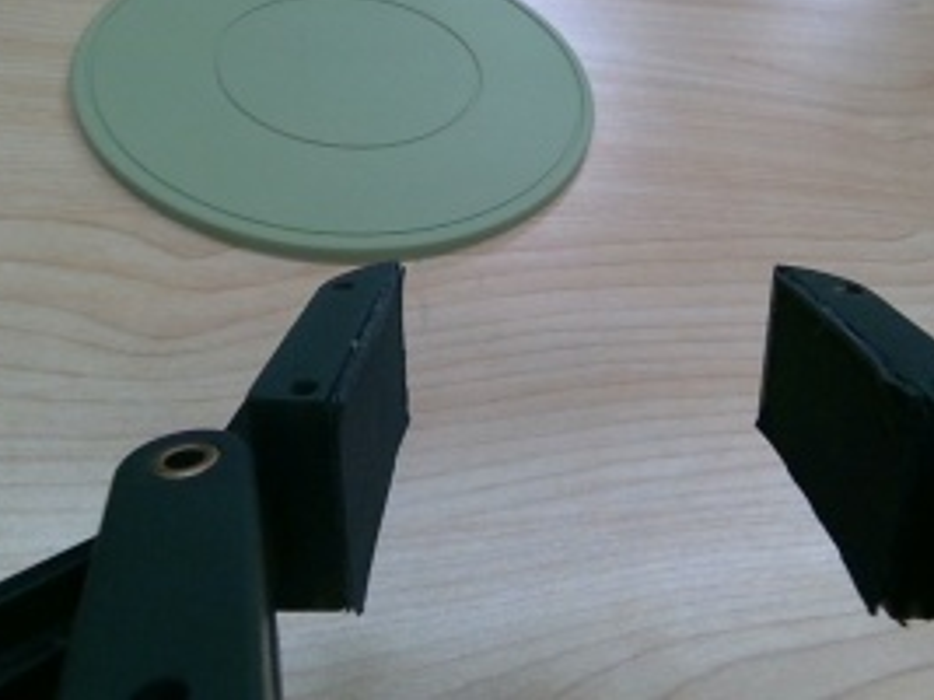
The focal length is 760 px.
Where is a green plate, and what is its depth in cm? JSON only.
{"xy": [334, 99], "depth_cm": 23.0}
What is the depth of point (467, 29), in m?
0.268
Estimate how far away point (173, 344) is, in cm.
17.1
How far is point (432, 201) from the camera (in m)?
0.209
